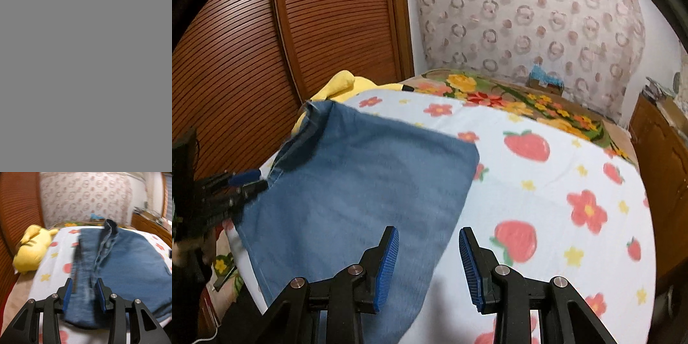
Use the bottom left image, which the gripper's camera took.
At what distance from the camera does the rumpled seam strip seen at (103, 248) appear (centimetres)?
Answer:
16 cm
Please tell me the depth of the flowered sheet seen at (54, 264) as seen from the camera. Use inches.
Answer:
8 in
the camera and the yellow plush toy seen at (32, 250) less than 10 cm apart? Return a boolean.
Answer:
false
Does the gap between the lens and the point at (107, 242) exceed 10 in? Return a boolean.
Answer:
false
